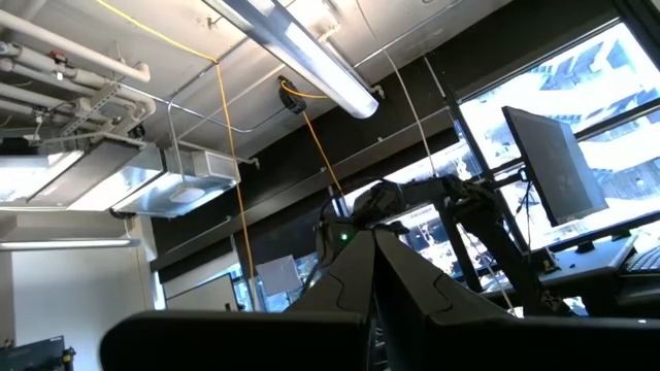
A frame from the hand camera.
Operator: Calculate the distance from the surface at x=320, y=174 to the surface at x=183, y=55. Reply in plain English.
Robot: It comes to 154 centimetres.
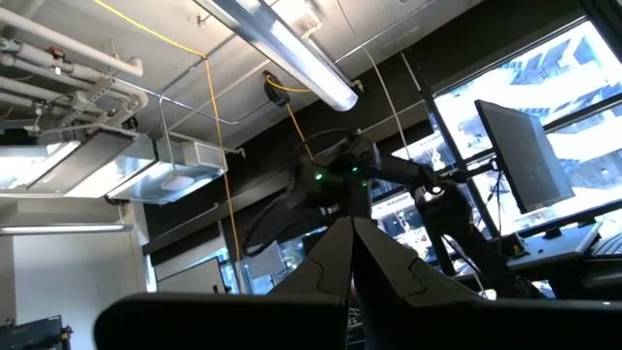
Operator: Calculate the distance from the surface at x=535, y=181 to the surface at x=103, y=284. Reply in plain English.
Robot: It comes to 403 centimetres.
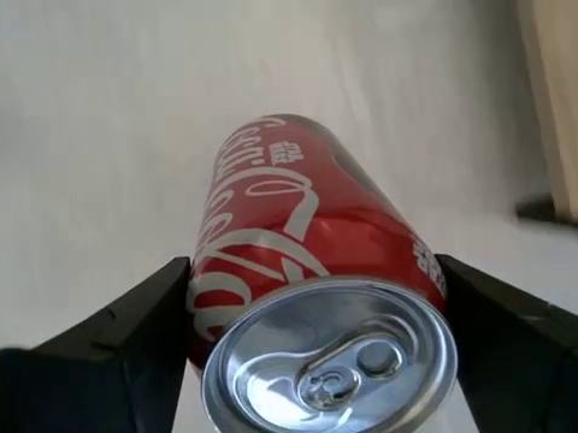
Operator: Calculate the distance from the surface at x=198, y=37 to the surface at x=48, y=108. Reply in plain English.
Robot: It comes to 10 centimetres.
